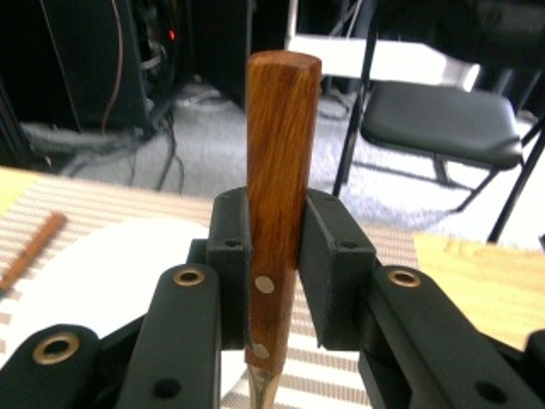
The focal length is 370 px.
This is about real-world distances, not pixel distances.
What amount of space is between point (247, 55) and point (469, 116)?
34.47 inches

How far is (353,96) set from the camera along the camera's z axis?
202.8 cm

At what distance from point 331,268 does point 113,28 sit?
148.4cm

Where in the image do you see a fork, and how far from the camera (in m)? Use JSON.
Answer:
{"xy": [281, 171], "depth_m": 0.085}

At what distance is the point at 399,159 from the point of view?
1.574 meters

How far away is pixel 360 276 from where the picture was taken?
76 millimetres

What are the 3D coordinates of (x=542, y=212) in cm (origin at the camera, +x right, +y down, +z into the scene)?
(98.3, 2.8, 144.6)

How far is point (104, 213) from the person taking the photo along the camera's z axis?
404 millimetres

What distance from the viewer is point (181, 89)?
6.119ft

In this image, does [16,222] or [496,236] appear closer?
[16,222]

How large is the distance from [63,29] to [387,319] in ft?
5.122

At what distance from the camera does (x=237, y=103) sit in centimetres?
170.6

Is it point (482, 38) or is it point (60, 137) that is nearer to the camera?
point (482, 38)

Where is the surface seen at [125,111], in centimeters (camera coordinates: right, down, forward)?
(-62.1, -39.1, 150.4)

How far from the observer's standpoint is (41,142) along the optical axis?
1555mm

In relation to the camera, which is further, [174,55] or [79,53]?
[174,55]

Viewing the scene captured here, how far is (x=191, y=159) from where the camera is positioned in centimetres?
156.1

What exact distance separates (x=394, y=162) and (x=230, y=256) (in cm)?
156.9
